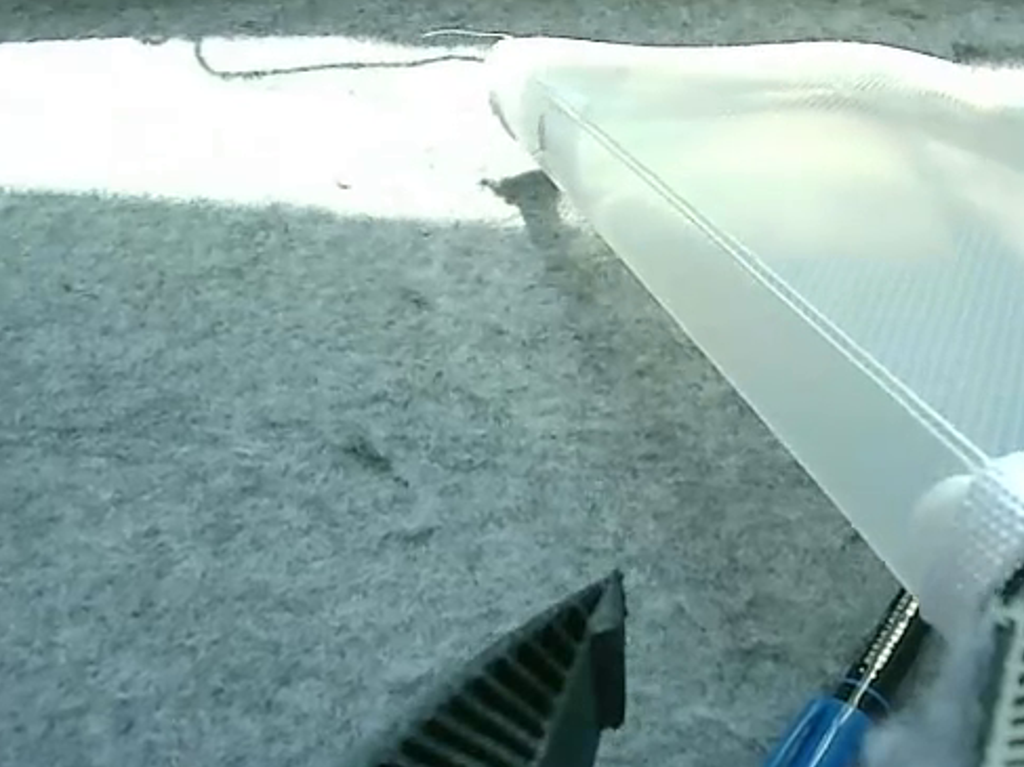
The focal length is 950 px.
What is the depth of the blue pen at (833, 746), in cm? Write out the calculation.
Physical span ≈ 1.4 cm
Edge pixels: (794, 727), (856, 758)
Apparent span = √((856 − 794)² + (758 − 727)²) = 69 px
Distance = focal length × physical span / apparent span = 950 × 1.4 / 69 = 19.3 cm
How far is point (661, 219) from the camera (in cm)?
19.3
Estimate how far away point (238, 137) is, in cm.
29.6
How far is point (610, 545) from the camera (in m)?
0.224
